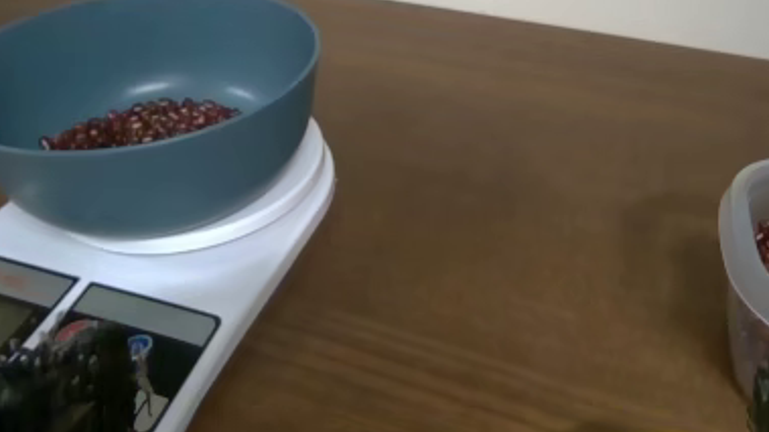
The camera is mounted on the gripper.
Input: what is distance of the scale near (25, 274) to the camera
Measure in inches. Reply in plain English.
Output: In camera coordinates, the scale near (25, 274) has a depth of 11.8 inches.
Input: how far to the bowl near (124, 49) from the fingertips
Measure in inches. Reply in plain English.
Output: Distance from the claw tips to the bowl near (124, 49) is estimated at 13.8 inches.
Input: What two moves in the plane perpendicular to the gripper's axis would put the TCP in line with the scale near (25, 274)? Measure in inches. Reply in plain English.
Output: To center the scale near (25, 274) on the tool axis, the gripper moves 7.8 inches to the left and 4.6 inches down.
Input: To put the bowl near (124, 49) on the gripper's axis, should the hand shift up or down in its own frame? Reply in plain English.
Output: In the gripper's own frame, pointing straight at the bowl near (124, 49) requires the gripper to move down.
